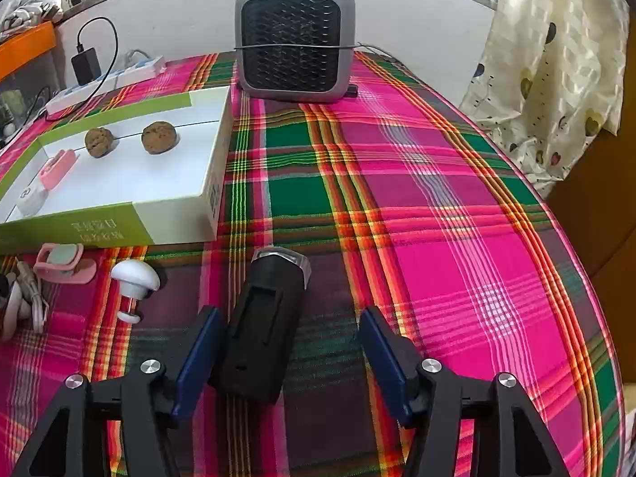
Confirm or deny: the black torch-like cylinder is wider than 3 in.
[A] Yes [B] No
B
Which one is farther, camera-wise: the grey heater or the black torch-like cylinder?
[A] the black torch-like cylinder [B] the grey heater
B
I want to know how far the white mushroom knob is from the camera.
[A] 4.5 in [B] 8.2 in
A
